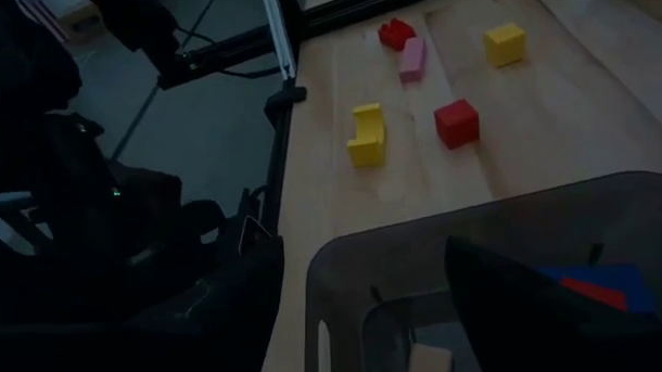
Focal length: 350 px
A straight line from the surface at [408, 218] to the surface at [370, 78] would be 230 millimeters long.
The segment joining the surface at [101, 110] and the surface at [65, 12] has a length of 1995 millimeters.
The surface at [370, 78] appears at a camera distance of 458 millimeters.
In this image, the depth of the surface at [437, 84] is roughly 403 millimeters.
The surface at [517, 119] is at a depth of 327 millimeters.
